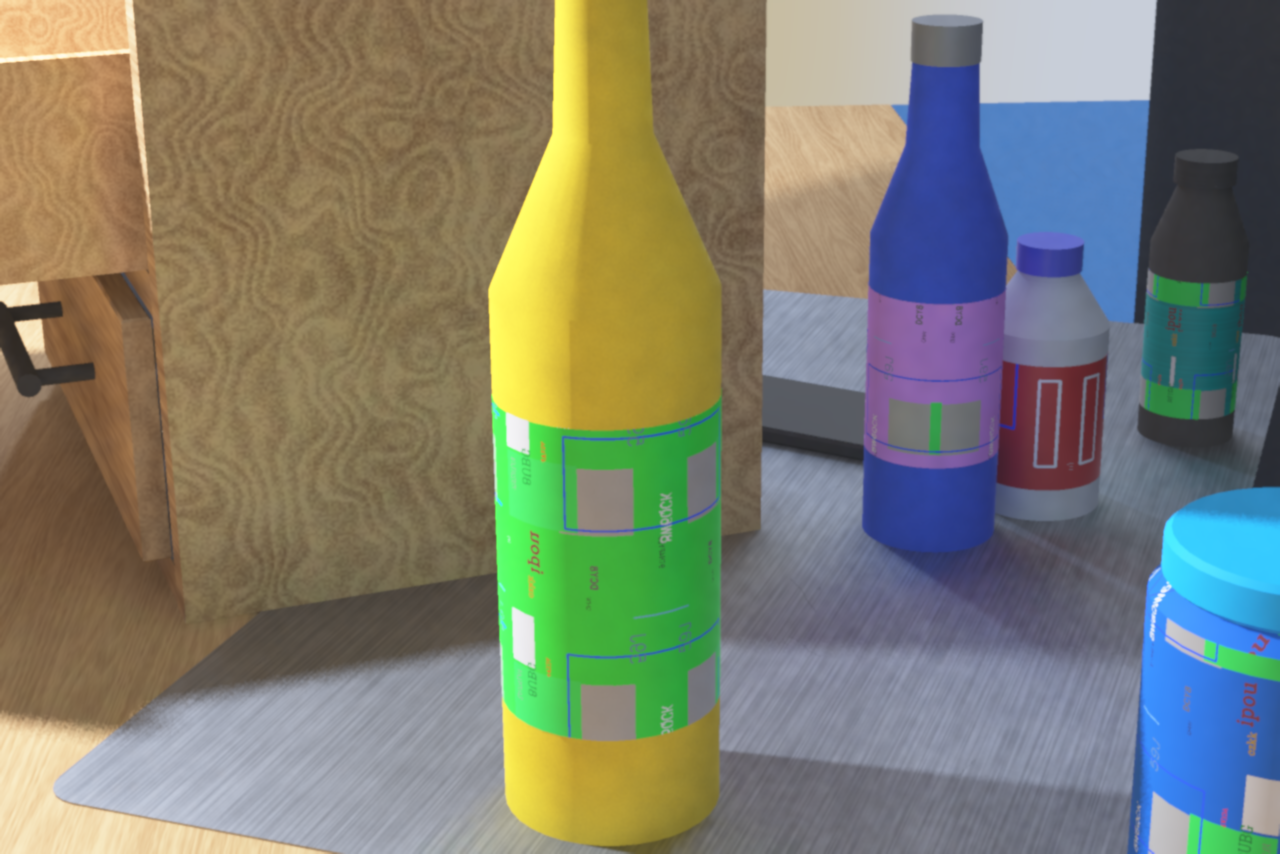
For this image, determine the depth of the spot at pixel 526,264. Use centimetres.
70
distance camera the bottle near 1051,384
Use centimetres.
99
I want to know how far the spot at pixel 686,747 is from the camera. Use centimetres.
75
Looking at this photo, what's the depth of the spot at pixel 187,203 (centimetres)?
86
